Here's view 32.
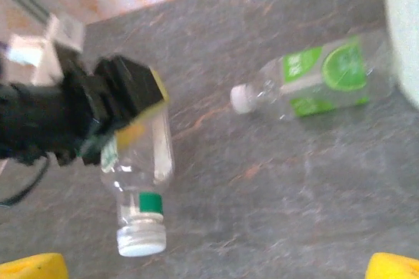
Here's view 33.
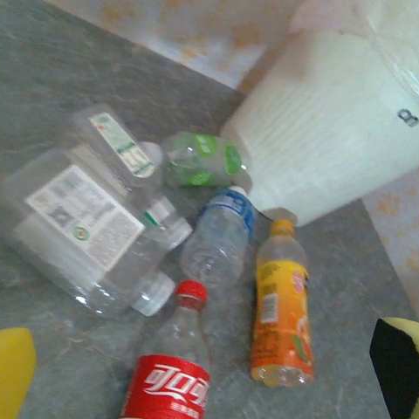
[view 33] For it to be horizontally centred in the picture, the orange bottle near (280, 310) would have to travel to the left.
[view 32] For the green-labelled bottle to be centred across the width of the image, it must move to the left.
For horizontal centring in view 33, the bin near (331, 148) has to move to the left.
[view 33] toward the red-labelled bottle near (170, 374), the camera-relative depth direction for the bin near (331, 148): closer
